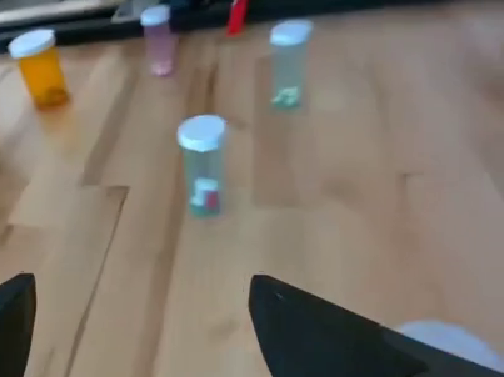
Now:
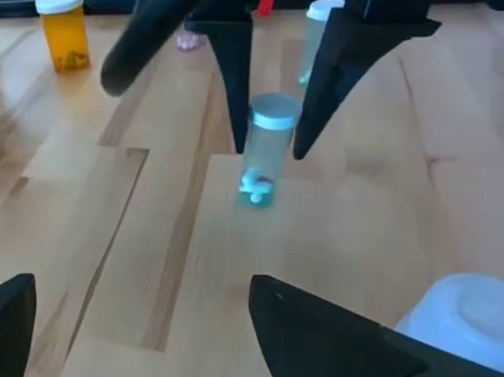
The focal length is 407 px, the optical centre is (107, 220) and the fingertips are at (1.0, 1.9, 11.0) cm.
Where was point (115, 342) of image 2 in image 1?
out of view
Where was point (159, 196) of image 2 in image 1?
[139, 236]
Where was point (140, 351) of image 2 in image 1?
out of view
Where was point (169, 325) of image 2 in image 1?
[154, 372]
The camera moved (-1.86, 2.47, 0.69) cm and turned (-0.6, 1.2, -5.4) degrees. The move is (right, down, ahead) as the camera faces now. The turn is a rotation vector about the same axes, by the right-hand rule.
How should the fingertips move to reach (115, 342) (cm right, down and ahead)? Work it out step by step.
In image 1: out of view, so can't triangulate
Depth ≈ 19.6 cm
Right of the camera = (x - centre x) * depth / focal length = (115 - 107) * 19.6 / 407 = 0.4 cm
Down from the camera = (y - centre y) * depth / focal length = (342 - 220) * 19.6 / 407 = 5.9 cm
From the fingertips = (right, down, depth) - fingertips = (0.4, 5.9, 19.6) - (1.0, 1.9, 11.0) = (-0.6, 4.0, 8.6) cm
Is that point where the fingertips would close? no
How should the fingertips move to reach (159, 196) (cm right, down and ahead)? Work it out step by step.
In image 1: (139, 236)
Lens distortion: small
With the camera's turn undone = (139, 236) rotated by (0.6, -1.2, 5.4) degrees = (129, 234)
Disparity in y = 234 - 196 = 38 px
Pixels from centre = 234 - 220 = 14 px
Depth = (focal length * move down - pixels from centre * move ahead) / disparity = (407 * 2.47 - 14 * 0.69) / 38 = (1005.29 - 9.66) / 38 = 995.63 / 38 = 26.2 cm
Right of the camera = (x - centre x) * depth / focal length = (159 - 107) * 26.2 / 407 = 3.3 cm
Down from the camera = (y - centre y) * depth / focal length = (196 - 220) * 26.2 / 407 = -1.5 cm
From the fingertips = (right, down, depth) - fingertips = (3.3, -1.5, 26.2) - (1.0, 1.9, 11.0) = (2.3, -3.4, 15.2) cm
Is that point where the fingertips would close? no
